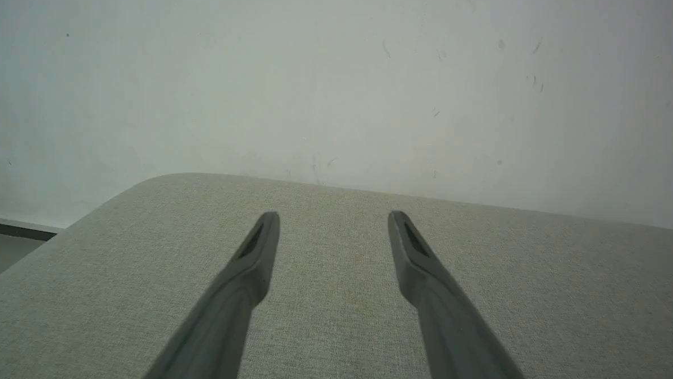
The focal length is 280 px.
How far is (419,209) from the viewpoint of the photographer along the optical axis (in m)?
0.426

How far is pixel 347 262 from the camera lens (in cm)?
29.7

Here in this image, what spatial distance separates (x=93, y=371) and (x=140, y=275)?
0.302ft

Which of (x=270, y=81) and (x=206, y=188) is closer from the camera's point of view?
(x=206, y=188)

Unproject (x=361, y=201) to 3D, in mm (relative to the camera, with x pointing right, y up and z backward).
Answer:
(39, -20, -433)

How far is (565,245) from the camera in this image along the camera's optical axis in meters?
0.363

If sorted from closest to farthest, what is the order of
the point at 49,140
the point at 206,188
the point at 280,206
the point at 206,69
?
the point at 280,206 < the point at 206,188 < the point at 206,69 < the point at 49,140

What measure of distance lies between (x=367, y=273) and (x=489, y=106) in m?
0.428

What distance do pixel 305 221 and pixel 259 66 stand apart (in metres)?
0.347

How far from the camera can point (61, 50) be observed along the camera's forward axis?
562 mm

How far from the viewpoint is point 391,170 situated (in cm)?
60.9

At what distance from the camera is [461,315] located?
2.44 inches

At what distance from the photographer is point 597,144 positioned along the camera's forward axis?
527 mm

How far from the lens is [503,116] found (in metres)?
0.526

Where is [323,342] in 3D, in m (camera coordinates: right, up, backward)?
(-0.010, -0.119, -0.221)

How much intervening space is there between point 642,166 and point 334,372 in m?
0.745

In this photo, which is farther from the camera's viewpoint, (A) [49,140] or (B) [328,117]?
(A) [49,140]

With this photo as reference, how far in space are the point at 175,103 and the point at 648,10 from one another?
899 millimetres

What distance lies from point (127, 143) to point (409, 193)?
0.665 metres

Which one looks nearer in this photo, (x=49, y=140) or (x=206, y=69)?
(x=206, y=69)

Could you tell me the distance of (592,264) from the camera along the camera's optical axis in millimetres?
327

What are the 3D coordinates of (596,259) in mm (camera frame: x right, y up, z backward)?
(331, -90, -338)

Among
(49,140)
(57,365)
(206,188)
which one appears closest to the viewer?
(57,365)
